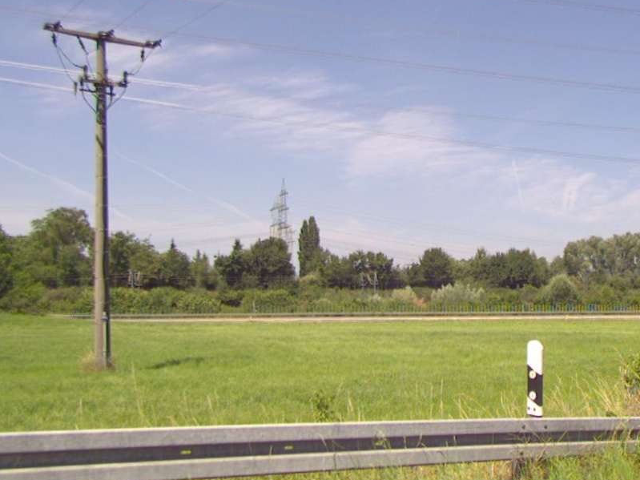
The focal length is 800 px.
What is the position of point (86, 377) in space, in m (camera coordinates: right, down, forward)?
(-8.93, 5.16, 31.79)

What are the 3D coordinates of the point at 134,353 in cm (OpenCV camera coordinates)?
(-985, 595, 4396)

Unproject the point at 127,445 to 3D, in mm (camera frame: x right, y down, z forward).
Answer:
(-3756, 3911, 16008)

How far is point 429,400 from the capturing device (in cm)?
2212

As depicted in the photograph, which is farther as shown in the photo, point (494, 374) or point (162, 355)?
point (162, 355)

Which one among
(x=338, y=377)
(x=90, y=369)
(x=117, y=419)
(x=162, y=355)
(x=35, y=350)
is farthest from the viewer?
(x=35, y=350)

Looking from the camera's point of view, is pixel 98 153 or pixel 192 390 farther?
pixel 98 153

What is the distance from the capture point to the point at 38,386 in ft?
93.0

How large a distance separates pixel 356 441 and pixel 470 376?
1267cm

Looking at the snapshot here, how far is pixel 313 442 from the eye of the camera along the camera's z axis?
16.6 metres

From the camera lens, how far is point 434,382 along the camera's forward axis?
26676 mm

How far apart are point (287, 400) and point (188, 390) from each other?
4.00 metres

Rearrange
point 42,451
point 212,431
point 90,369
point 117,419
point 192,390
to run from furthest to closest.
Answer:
point 90,369
point 192,390
point 117,419
point 212,431
point 42,451

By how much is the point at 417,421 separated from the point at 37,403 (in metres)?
10.3

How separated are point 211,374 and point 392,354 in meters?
11.3

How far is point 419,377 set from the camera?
2770cm

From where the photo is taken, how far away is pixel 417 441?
16.4 m

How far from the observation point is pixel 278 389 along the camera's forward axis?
82.5 feet

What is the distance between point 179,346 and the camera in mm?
48757

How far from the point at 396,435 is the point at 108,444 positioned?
19.7 ft

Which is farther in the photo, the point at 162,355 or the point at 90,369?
the point at 162,355

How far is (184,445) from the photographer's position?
16400 millimetres

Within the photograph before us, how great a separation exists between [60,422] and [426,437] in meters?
8.81
